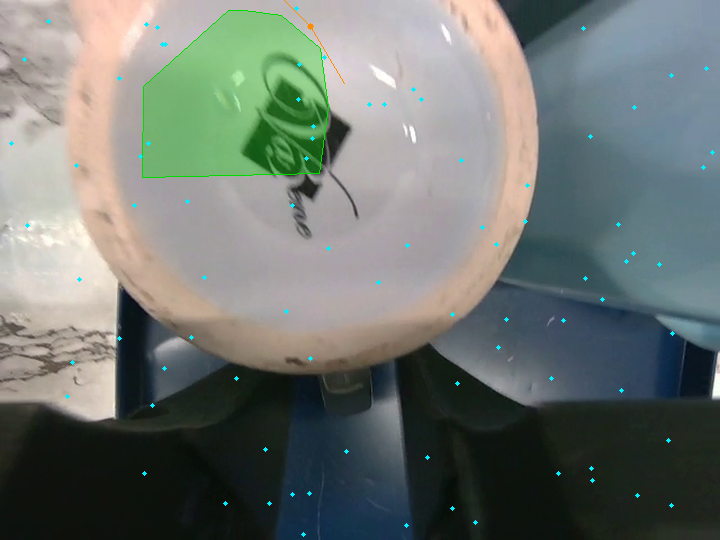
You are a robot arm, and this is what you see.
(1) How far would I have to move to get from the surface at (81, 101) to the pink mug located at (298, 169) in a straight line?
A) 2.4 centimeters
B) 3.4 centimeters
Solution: B
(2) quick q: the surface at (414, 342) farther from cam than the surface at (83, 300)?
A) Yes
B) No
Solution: B
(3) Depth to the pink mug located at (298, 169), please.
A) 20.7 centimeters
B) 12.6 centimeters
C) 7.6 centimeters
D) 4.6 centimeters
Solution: C
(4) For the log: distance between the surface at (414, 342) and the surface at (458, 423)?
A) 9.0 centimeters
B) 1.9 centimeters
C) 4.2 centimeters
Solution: B
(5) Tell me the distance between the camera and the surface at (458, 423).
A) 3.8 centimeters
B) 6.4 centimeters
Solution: B
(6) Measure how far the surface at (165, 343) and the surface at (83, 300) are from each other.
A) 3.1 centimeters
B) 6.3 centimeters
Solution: A
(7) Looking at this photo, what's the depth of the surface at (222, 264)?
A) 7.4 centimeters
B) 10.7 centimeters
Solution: A
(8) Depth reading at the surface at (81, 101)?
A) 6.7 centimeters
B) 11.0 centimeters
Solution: A
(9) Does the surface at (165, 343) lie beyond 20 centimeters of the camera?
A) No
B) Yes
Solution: A
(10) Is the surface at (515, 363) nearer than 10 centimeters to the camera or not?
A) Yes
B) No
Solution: B
